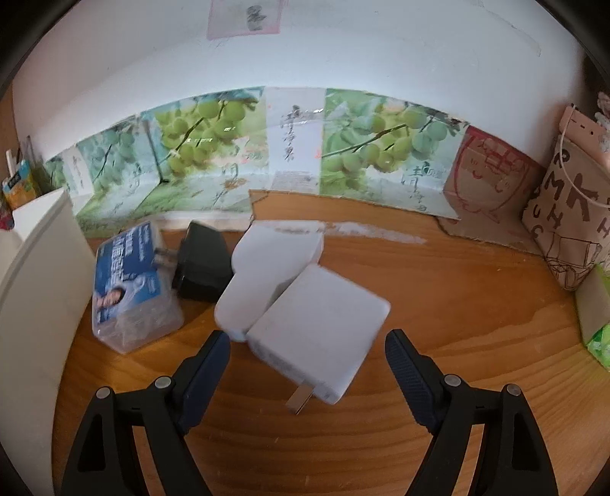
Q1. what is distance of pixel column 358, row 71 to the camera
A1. 15.9 centimeters

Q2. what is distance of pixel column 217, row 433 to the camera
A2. 9.3 centimeters

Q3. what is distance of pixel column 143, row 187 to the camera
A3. 24.2 centimeters

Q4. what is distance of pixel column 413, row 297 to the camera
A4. 15.4 centimeters

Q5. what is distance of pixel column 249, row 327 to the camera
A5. 11.5 centimeters

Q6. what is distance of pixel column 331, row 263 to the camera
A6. 17.1 centimeters

